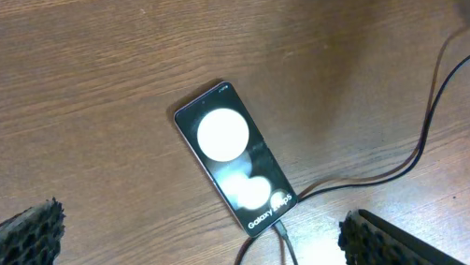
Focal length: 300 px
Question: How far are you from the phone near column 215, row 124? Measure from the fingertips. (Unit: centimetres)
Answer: Around 22.2 centimeters, I'd say.

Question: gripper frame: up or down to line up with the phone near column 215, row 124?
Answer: The gripper should go down.

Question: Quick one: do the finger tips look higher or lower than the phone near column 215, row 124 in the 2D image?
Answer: In the 2D image, the finger tips appear lower than the phone near column 215, row 124.

